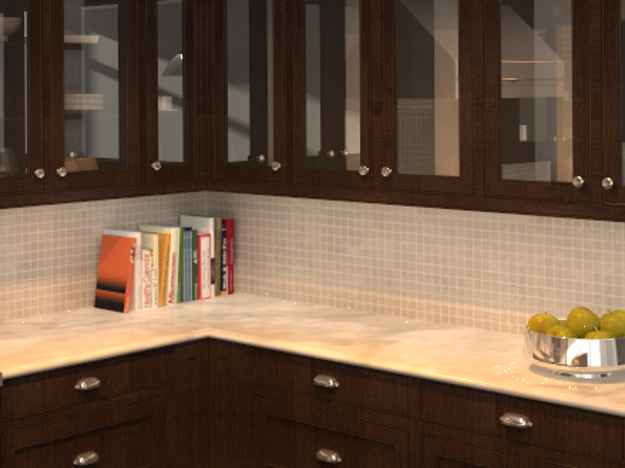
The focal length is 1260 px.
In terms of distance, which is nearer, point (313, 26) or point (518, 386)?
point (518, 386)

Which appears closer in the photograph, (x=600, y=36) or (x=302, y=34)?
(x=600, y=36)

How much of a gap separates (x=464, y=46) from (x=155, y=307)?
1563 millimetres

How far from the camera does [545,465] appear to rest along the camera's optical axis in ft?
11.7

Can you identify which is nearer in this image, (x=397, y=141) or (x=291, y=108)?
(x=397, y=141)

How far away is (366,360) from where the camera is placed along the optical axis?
3891mm

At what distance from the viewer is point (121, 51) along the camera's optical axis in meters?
4.34

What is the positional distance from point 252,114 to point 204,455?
1.20 meters

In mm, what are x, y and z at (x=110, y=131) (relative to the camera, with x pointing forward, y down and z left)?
(4335, -354, 704)

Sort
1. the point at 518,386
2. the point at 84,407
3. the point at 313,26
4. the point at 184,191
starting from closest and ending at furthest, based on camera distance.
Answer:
the point at 518,386
the point at 84,407
the point at 313,26
the point at 184,191

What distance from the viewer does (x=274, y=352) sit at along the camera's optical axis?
416 centimetres

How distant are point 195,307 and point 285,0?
1191 millimetres

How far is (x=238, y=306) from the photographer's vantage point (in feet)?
15.6

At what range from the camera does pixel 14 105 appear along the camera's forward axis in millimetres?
4010

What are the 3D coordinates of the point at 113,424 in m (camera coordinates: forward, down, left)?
(4.04, 0.60, 0.63)

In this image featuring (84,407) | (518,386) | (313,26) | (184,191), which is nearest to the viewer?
(518,386)

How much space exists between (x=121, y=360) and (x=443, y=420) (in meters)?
1.03

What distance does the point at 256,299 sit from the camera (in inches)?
193

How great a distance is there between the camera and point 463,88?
3.95m

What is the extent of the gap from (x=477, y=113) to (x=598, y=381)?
2.88 feet

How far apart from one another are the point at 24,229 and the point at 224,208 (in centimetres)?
93

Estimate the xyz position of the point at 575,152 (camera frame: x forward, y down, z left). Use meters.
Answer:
(3.73, -0.24, -0.76)

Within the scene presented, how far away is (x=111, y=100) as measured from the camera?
14.2 ft
